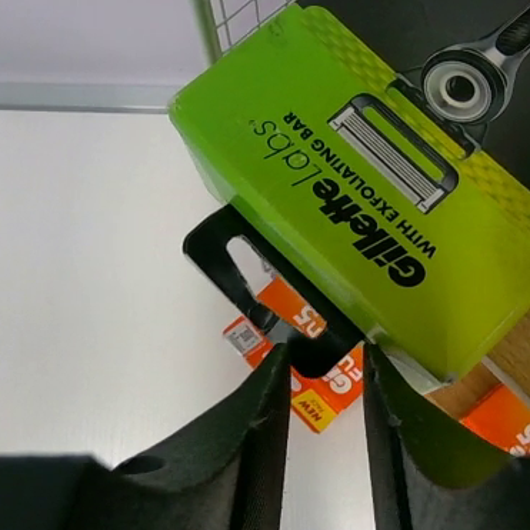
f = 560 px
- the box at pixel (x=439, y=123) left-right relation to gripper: Right.
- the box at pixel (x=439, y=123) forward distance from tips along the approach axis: 0.03 m.
